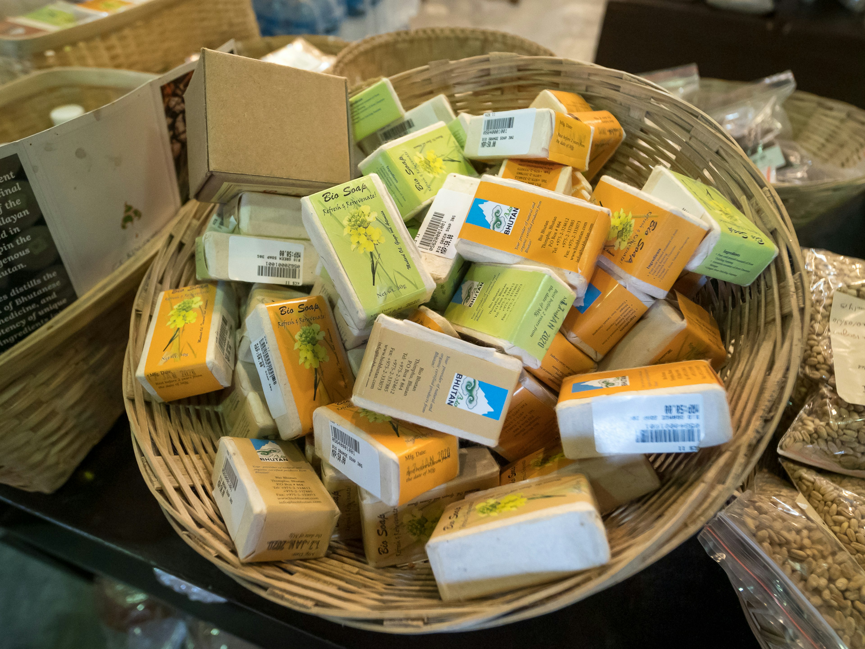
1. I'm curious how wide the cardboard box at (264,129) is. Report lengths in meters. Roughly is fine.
Looks like 0.10 m.
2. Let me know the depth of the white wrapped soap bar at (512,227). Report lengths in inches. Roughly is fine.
Roughly 15 in from the viewpoint.
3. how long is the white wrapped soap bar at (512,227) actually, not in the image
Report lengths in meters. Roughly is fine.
0.11 m or so.
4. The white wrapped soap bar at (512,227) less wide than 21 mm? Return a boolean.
false
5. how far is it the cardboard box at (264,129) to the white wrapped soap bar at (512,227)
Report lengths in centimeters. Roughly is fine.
They're about 17 cm apart.
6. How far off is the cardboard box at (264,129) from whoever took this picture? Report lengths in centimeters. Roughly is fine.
It's 41 cm away.
